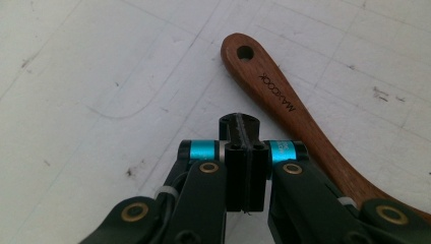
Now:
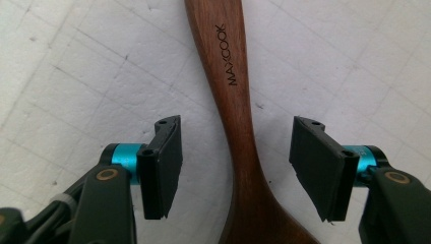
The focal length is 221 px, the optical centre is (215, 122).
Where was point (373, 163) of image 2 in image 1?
on the gripper
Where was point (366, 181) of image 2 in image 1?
on the gripper
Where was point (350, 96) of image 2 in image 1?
out of view
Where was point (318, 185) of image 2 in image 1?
on the gripper
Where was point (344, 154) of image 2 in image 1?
on the gripper
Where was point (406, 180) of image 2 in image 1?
on the gripper
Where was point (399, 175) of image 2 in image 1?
on the gripper
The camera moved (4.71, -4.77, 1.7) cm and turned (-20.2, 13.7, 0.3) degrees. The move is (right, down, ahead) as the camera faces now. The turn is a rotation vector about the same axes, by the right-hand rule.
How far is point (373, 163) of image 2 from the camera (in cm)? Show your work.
Match in image 1: it moves with the camera, so can't triangulate
Depth ≈ 6.9 cm
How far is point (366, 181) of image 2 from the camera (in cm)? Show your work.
Match in image 1: it moves with the camera, so can't triangulate
Depth ≈ 6.8 cm
